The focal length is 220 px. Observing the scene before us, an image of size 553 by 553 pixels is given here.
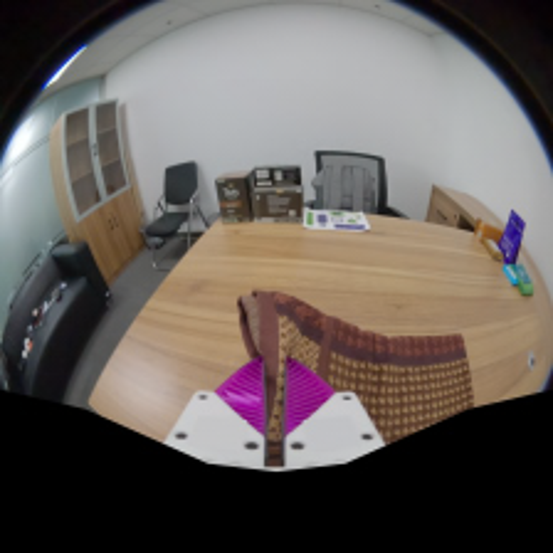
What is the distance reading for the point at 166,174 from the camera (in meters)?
1.662

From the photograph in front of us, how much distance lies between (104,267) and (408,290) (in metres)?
2.247

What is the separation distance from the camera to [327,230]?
0.569 meters

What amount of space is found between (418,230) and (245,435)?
70.1cm

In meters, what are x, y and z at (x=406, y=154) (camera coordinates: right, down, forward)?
(1.030, -0.967, 1.279)

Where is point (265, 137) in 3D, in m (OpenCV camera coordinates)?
(-0.089, -1.077, 1.429)

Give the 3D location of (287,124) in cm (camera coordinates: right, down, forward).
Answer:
(8.1, -114.2, 134.1)

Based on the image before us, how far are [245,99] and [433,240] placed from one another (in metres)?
1.615

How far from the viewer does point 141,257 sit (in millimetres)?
1968

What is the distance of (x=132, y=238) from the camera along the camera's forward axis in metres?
1.901

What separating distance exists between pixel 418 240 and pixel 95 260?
188.8 centimetres

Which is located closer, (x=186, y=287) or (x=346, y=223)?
(x=186, y=287)

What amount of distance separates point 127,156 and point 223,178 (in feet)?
6.420

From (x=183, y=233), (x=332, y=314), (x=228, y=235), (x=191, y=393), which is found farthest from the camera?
(x=183, y=233)

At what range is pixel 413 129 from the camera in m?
1.123

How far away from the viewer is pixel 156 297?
40.4 centimetres

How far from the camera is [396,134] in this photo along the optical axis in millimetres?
1200

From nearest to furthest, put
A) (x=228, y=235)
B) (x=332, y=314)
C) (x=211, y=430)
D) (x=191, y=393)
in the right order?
(x=211, y=430) → (x=191, y=393) → (x=332, y=314) → (x=228, y=235)

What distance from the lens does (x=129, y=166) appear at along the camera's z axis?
162.6 centimetres

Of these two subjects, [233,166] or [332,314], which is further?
[233,166]

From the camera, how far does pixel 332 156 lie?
105.3cm

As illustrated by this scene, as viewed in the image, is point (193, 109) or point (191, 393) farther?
point (193, 109)

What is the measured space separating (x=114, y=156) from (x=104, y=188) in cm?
38.0
